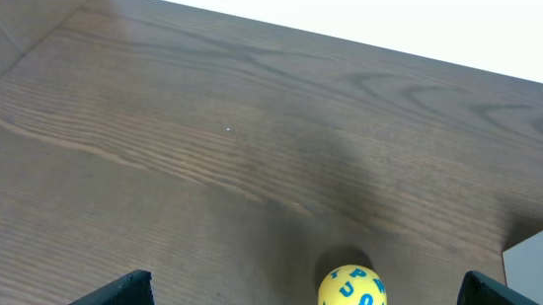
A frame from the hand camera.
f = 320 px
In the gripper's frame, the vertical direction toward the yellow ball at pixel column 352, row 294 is down.
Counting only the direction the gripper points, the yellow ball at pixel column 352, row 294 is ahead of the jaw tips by 136 millimeters.
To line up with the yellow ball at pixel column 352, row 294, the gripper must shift right.
